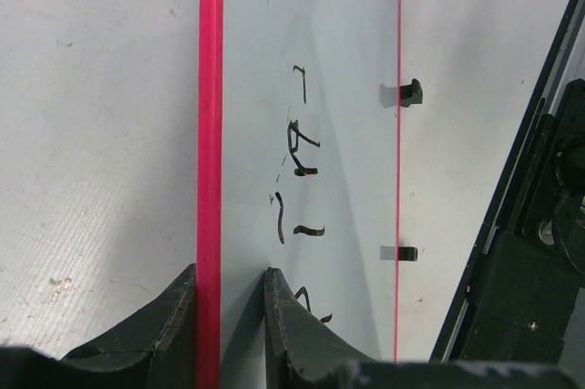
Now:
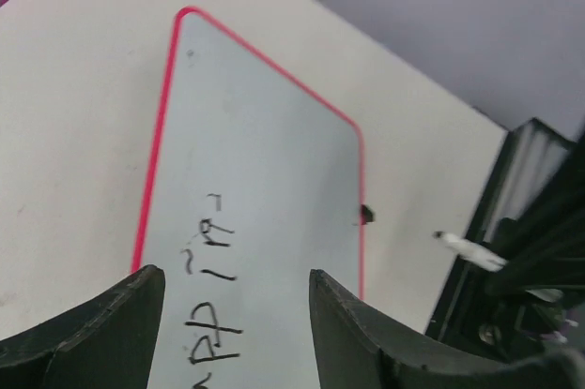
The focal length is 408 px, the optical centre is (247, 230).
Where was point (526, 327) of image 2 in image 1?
[584, 218]
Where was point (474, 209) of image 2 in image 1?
[541, 69]
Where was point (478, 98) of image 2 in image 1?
out of view
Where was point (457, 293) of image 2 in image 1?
[515, 185]
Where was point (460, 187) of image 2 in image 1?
[526, 37]
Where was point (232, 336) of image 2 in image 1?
hidden
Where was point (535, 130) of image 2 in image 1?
out of view
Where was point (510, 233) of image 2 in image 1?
moved
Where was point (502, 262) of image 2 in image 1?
moved
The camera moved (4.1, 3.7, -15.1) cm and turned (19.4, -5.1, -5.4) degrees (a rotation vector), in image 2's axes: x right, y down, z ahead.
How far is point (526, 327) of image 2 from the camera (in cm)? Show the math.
In image 1: (584, 218)
Lens distortion: small
With the camera's turn undone = (584, 218) rotated by (-19.4, 5.1, 5.4) degrees = (669, 405)
Disparity in x = 669 - 526 = 143 px
Pixels from centre = 669 - 247 = 422 px
Depth = (focal length × move right - pixels from centre × move ahead) / disparity = (408 × 4.1 - 422 × (-15.1)) / 143 = (1672.8 - (-6372.2)) / 143 = 8045 / 143 = 56.3 cm
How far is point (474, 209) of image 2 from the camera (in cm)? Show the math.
In image 1: (541, 69)
Lens distortion: small
With the camera's turn undone = (541, 69) rotated by (-19.4, 5.1, 5.4) degrees = (587, 238)
Disparity in x = 587 - 474 = 113 px
Pixels from centre = 587 - 247 = 340 px
Depth = (focal length × move right - pixels from centre × move ahead) / disparity = (408 × 4.1 - 340 × (-15.1)) / 113 = (1672.8 - (-5134)) / 113 = 6806.8 / 113 = 60.2 cm
